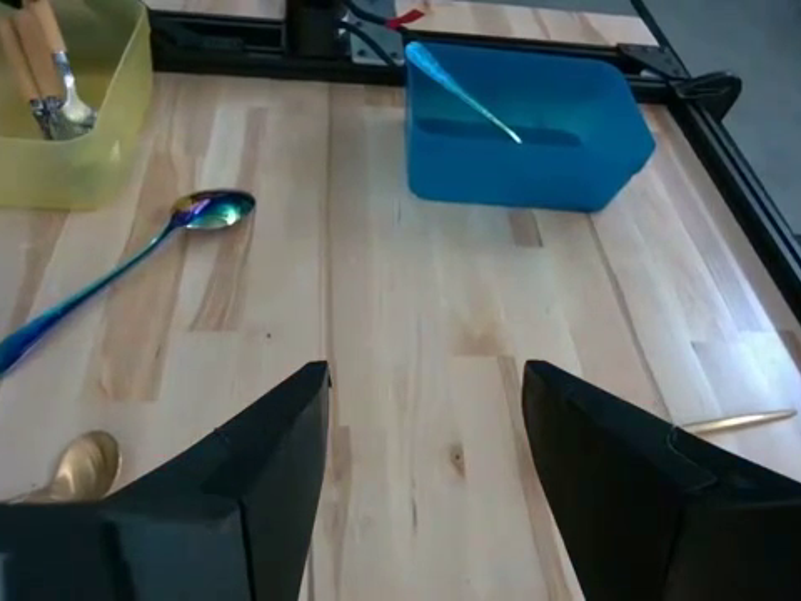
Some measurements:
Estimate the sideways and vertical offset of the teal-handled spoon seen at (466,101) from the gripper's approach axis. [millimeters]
right 54, then up 48

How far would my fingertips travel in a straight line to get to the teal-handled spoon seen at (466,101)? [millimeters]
388

